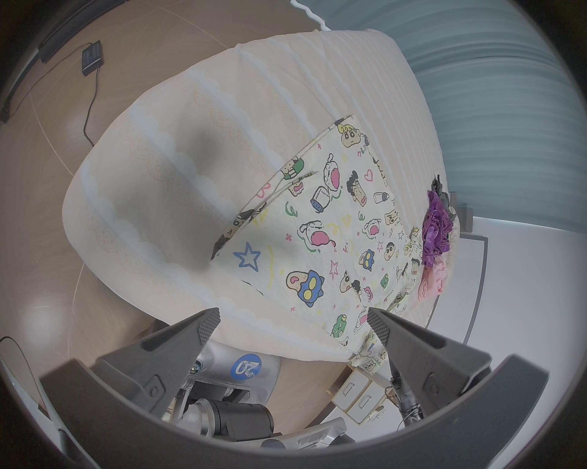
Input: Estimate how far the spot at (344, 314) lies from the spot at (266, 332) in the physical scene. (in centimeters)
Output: 13.7 cm
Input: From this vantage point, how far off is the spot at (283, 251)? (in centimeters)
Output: 16.4 cm
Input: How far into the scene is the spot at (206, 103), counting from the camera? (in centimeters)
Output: 11.8 cm
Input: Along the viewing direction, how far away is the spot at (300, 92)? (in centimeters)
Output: 17.6 cm
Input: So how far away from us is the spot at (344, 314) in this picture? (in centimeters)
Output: 24.4 cm
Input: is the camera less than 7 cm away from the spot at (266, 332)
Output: no
